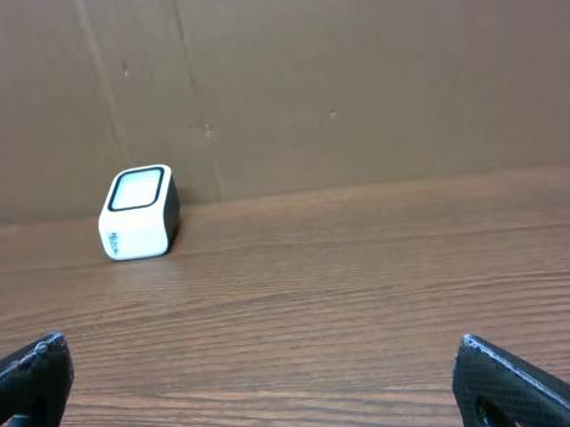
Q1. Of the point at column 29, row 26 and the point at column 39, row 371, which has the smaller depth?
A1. point at column 39, row 371

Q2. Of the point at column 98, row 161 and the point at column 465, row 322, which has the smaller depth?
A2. point at column 465, row 322

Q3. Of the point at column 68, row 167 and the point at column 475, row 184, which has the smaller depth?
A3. point at column 475, row 184

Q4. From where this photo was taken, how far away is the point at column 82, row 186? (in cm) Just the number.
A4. 67.2

